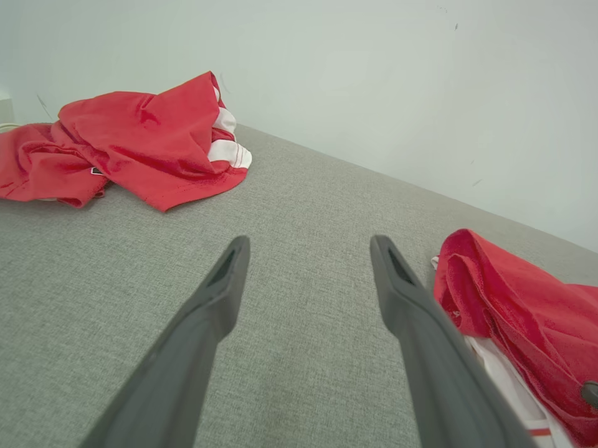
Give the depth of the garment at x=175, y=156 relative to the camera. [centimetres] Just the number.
25.9

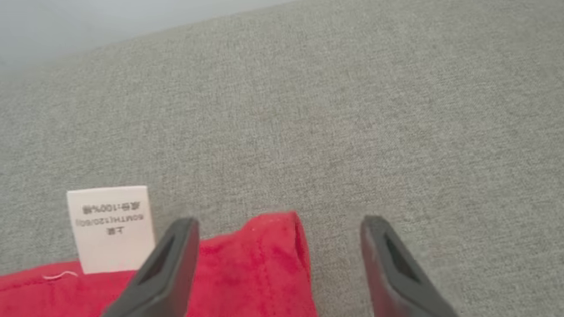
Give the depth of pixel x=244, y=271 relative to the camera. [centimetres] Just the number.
13.4

